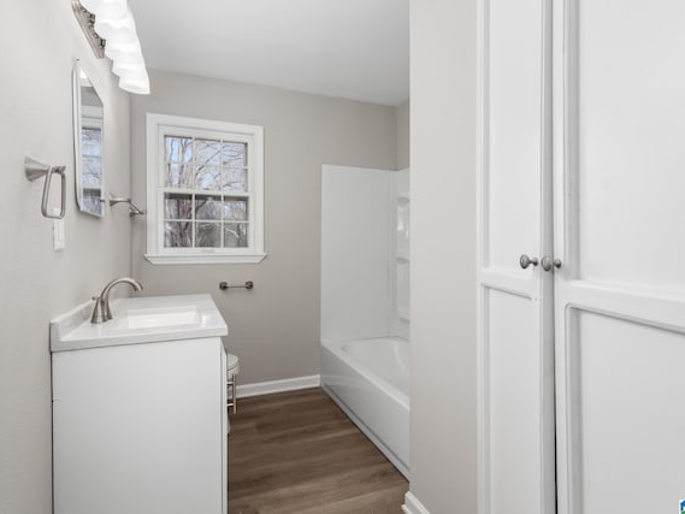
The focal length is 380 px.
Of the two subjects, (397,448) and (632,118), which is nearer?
(632,118)

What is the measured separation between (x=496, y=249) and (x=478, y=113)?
1.47 ft

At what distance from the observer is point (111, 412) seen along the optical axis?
1.22 metres

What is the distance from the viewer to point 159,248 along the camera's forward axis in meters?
2.76

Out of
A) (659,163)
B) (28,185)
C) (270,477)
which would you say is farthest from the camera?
(270,477)

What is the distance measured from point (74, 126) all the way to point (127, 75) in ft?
1.28

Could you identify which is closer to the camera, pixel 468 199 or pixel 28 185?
pixel 28 185

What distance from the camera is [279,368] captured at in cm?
312

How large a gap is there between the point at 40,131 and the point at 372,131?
9.00 ft

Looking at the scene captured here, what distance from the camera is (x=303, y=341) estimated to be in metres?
3.20

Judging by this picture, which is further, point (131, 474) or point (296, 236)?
point (296, 236)

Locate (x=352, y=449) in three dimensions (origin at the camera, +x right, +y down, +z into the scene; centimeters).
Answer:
(5, 113, 222)

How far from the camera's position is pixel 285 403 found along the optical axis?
2.86 meters

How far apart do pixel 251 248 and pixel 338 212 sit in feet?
2.67

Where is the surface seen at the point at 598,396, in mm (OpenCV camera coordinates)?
(589, 322, 887)

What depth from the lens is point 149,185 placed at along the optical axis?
272 centimetres

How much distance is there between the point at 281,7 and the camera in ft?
6.77

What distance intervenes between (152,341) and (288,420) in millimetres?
1593

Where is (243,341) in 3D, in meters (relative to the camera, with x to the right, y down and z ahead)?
(-0.79, 0.67, 2.99)

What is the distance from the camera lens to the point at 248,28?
7.39 feet

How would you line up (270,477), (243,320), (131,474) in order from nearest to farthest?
(131,474) → (270,477) → (243,320)

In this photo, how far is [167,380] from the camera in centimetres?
128

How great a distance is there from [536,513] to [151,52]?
3117 millimetres
